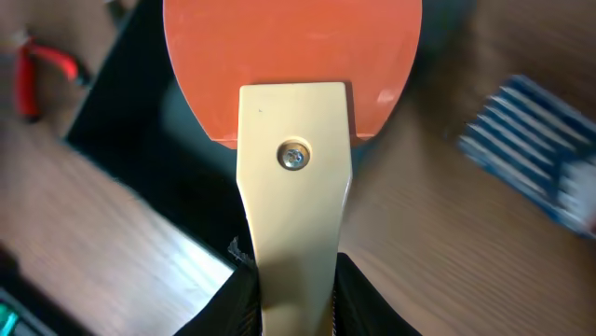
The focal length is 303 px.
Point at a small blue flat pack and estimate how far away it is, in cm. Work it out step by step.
Location: (535, 149)
Edge pixels: (523, 193), (580, 114)
Apparent size = √((580 − 523)² + (193 − 114)²) = 97 px
Actual size ≈ 7.9 cm
Depth = focal length × actual size / apparent size = 303 × 7.9 / 97 = 24.7 cm
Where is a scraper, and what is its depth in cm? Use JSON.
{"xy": [293, 65], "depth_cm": 7.8}
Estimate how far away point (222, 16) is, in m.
0.076
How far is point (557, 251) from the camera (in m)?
0.244
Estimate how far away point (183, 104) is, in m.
0.291
